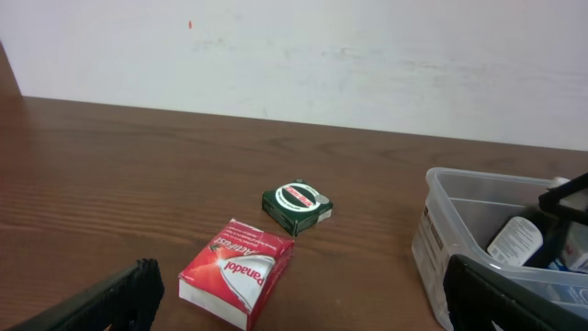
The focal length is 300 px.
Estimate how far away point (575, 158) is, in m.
0.601
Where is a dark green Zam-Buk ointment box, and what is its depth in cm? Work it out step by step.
Pixel: (297, 206)
Endpoints: (278, 188), (316, 222)
Size in the image = √((316 − 278)² + (222 − 188)²) = 51 px
True size ≈ 6.1 cm
Distance from the camera = focal length × true size ÷ size in the image = 300 × 6.1 ÷ 51 = 35.9 cm
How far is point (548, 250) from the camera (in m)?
0.262
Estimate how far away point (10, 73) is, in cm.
58.2
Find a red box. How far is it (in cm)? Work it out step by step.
Pixel: (230, 277)
Endpoints: (211, 312), (254, 228)
Size in the image = √((254 − 211)² + (312 − 228)²) = 94 px
True size ≈ 8.2 cm
Distance from the camera = focal length × true size ÷ size in the image = 300 × 8.2 ÷ 94 = 26.2 cm
